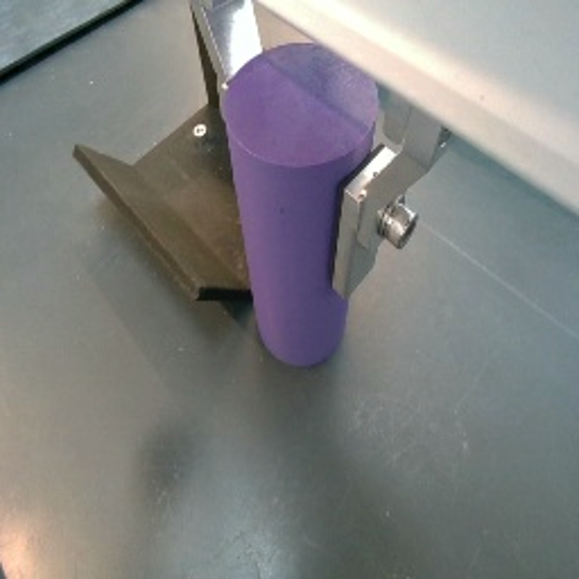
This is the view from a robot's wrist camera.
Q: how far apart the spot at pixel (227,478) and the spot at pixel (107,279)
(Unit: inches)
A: 4.6in
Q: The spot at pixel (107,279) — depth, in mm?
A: 212mm
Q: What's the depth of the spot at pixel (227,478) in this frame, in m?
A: 0.160m
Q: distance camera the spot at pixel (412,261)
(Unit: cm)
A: 20.5cm
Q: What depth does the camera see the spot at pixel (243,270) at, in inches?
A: 7.9in
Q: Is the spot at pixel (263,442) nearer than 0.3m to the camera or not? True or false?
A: true
